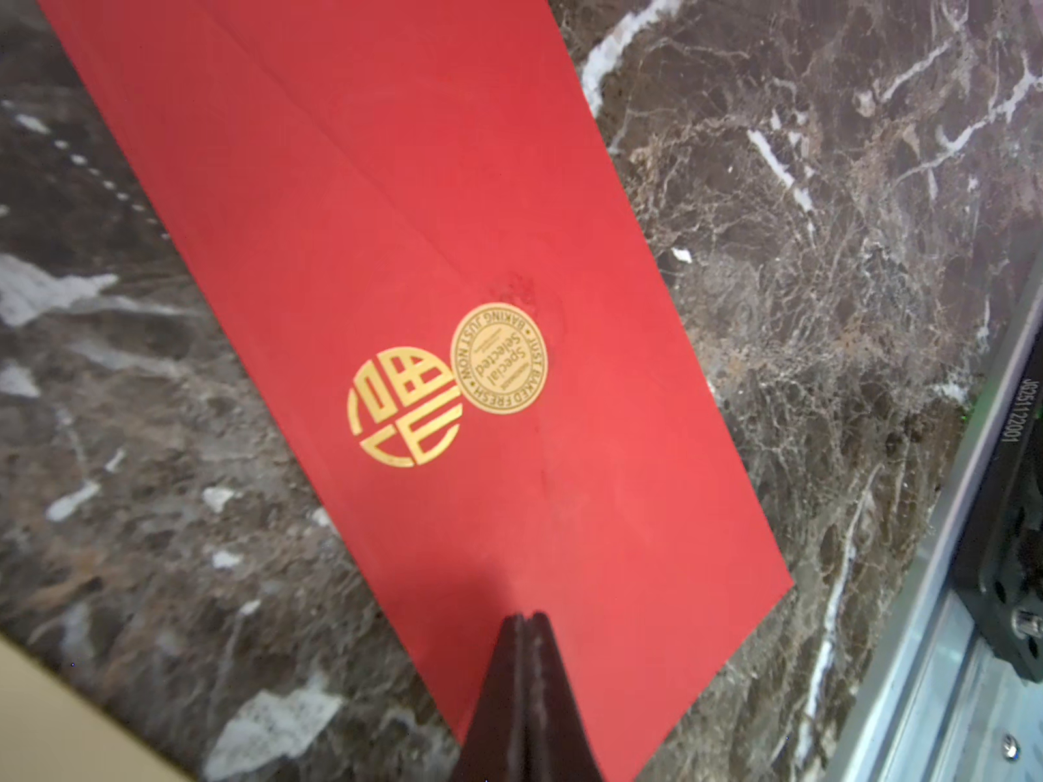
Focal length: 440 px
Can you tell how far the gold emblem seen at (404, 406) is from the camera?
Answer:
101 mm or so.
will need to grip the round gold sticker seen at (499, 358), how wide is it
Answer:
About 25 mm across.
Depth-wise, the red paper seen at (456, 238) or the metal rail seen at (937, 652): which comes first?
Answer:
The red paper is in front.
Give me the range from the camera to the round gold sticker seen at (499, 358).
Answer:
The round gold sticker seen at (499, 358) sits about 111 mm away.
